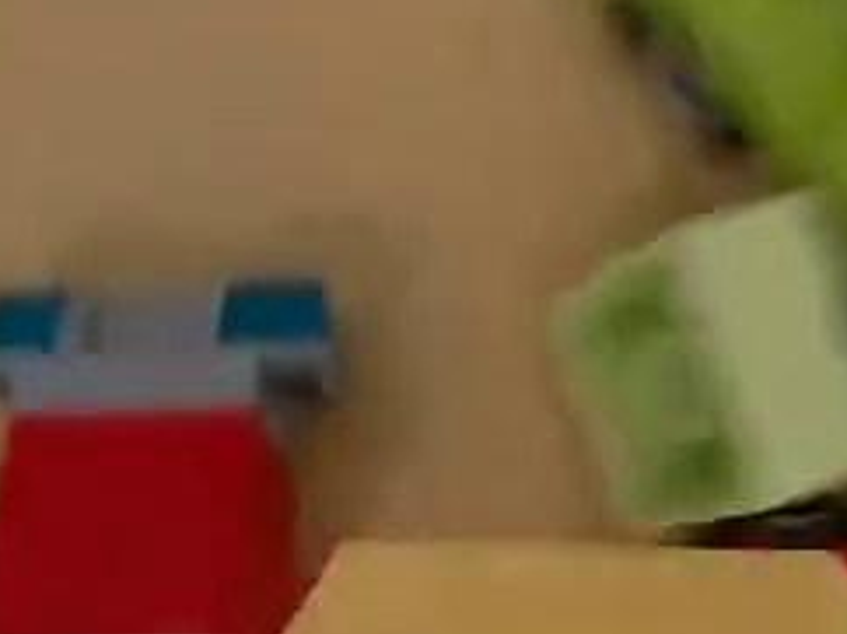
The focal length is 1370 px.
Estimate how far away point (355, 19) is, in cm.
17.9
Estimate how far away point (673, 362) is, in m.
0.16
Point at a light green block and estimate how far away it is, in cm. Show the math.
Location: (722, 359)
Edge pixels: (677, 230), (769, 506)
Size in pixels = sqrt((769 - 677)**2 + (506 - 230)**2) = 291 px
Physical size ~ 3.1 cm
Distance = focal length * physical size / size in pixels = 1370 * 3.1 / 291 = 14.6 cm
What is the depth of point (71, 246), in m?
0.18
